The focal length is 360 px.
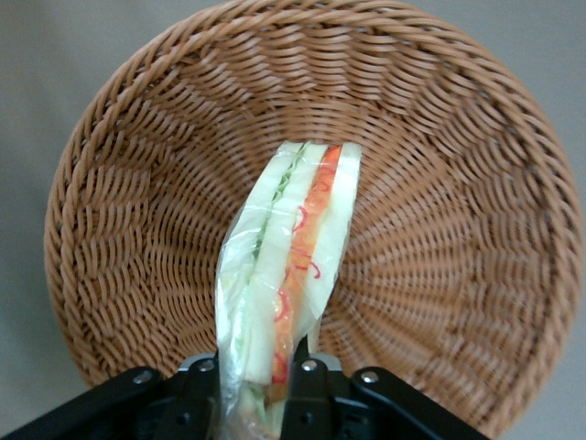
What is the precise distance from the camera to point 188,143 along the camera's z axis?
0.225m

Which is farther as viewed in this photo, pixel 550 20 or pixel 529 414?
pixel 529 414

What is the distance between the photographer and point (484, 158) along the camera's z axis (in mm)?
198

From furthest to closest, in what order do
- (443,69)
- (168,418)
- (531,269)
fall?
1. (531,269)
2. (443,69)
3. (168,418)

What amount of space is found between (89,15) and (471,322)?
1.041 ft

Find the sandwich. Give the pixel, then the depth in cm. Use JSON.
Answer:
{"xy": [288, 275], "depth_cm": 14.0}

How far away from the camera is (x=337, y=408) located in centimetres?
10.5

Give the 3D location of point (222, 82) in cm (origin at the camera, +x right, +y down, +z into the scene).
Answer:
(-4.2, -8.1, 20.1)

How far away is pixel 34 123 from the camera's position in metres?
0.243

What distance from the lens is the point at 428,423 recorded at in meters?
0.089

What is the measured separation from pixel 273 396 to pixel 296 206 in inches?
3.02

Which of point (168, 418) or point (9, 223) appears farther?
point (9, 223)

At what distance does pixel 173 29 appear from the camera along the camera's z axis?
17.3cm

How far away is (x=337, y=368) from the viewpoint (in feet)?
0.401

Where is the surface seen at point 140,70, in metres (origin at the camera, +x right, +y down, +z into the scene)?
(-0.078, -0.078, 0.178)

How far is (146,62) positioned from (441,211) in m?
0.188

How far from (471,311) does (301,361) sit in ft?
0.519

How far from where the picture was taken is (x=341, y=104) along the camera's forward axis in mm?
216
